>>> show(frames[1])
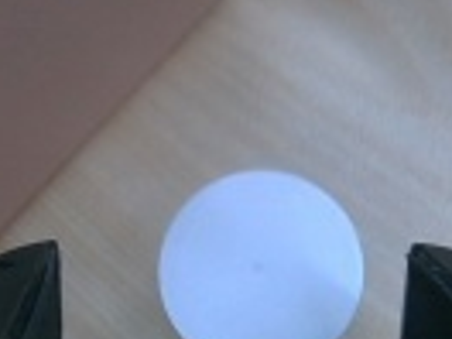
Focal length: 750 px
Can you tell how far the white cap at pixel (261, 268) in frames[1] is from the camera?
5.7 inches

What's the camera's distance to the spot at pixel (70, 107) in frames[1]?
7.2 inches

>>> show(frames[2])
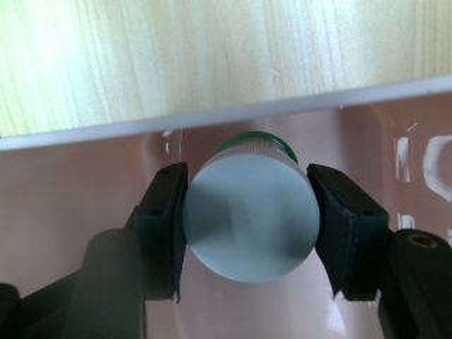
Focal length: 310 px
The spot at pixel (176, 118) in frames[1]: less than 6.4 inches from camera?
No

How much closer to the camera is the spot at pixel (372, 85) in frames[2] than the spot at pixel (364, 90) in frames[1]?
1.4 inches

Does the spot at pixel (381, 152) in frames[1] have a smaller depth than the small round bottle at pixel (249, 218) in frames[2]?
No

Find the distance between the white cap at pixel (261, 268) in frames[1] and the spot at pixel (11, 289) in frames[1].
2.6 inches

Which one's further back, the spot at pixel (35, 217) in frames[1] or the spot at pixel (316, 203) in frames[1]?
The spot at pixel (35, 217) in frames[1]

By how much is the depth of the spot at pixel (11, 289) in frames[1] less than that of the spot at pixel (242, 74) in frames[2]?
3.5 inches

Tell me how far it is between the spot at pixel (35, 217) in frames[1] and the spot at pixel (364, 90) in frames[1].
3.8 inches

